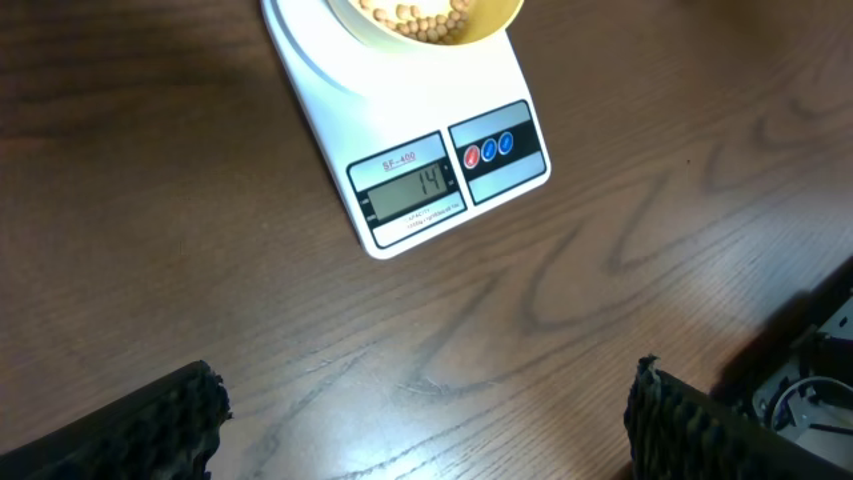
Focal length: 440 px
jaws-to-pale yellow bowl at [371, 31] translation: 29 mm left, 71 mm up, 167 mm forward.
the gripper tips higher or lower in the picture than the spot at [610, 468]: Higher.
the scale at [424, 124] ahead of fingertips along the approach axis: 207 mm.
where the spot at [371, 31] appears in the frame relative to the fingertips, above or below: Above.
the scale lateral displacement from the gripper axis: 4 mm left.
